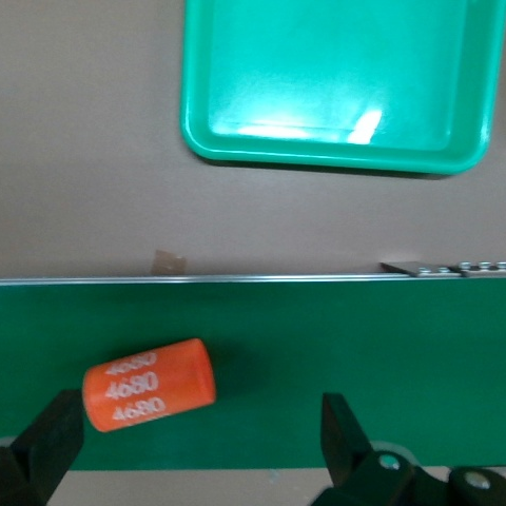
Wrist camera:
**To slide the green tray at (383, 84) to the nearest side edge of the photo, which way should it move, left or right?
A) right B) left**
A

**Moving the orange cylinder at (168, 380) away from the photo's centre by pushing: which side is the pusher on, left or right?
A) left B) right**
B

